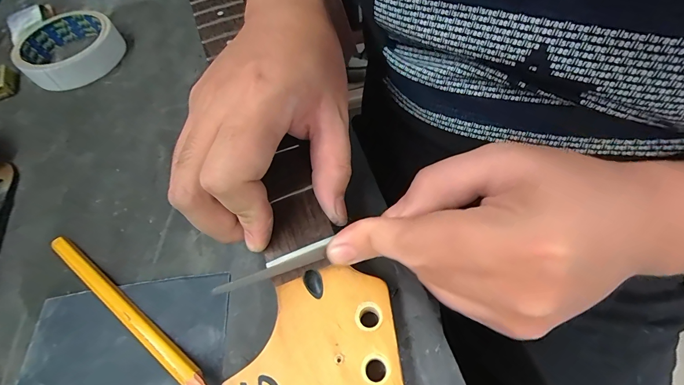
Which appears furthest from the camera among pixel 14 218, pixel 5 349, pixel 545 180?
pixel 14 218

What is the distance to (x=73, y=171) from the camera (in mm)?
259

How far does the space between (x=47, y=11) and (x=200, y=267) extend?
400 mm

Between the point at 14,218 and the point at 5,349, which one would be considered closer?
the point at 5,349

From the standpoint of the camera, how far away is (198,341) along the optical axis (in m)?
0.185

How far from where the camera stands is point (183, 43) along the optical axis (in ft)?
1.079

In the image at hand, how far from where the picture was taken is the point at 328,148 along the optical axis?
191 millimetres

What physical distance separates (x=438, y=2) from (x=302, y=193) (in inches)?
6.03

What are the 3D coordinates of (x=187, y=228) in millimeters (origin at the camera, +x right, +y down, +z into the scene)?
(-103, 24, 223)

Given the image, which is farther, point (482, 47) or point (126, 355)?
point (482, 47)

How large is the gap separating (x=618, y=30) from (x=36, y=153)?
406 millimetres

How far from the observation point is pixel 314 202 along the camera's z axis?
7.60 inches

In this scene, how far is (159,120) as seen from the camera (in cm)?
27.9

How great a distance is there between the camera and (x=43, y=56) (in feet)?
1.099

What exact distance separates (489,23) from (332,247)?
0.170m

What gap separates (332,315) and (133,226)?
0.154 metres

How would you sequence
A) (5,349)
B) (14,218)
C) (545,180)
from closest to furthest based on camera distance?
1. (545,180)
2. (5,349)
3. (14,218)

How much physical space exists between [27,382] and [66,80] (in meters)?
0.250

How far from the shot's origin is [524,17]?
0.192 metres

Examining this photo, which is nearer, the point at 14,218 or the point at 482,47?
the point at 482,47

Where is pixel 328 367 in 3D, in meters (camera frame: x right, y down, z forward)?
(-0.007, 0.085, 0.162)

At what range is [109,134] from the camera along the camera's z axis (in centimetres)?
28.1

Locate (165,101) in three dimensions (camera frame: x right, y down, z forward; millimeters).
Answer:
(-154, -79, 289)
